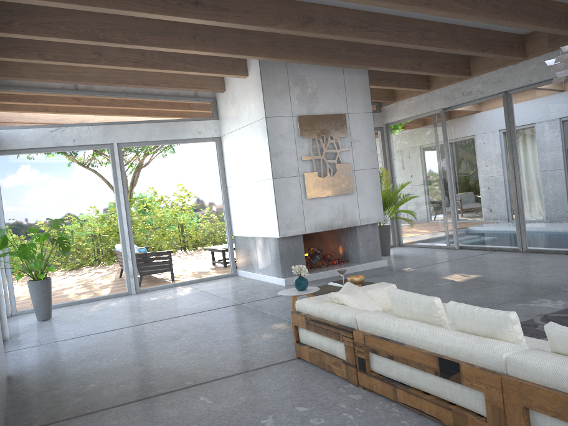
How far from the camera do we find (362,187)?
9.44 metres

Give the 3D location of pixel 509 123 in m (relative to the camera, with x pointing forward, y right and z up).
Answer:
(9.35, 3.82, 1.52)

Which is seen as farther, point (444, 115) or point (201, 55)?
point (444, 115)

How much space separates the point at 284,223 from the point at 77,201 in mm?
3619

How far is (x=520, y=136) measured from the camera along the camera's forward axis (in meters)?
9.17

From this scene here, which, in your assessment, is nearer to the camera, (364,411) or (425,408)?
(425,408)

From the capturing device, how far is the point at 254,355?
16.7 feet

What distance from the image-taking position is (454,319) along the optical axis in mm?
3274

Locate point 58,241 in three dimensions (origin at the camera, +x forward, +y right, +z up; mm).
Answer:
(7793, -3168, -399)

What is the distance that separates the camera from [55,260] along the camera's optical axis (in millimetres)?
9293

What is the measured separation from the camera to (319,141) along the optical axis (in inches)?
356

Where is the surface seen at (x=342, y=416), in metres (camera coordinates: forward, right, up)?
(3.50, 0.37, -1.29)

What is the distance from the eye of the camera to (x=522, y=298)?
6.09 m

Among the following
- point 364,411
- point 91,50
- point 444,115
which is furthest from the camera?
point 444,115

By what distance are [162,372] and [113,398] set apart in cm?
61

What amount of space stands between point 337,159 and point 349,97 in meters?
1.10

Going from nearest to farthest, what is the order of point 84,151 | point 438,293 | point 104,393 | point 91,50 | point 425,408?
point 425,408 → point 104,393 → point 438,293 → point 91,50 → point 84,151

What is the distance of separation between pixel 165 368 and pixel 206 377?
59 cm

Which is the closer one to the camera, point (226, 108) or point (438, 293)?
point (438, 293)

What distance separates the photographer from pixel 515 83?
896 centimetres

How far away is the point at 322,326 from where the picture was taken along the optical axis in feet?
14.3

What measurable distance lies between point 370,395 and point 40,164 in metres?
7.45

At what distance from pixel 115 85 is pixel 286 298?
4.67 m
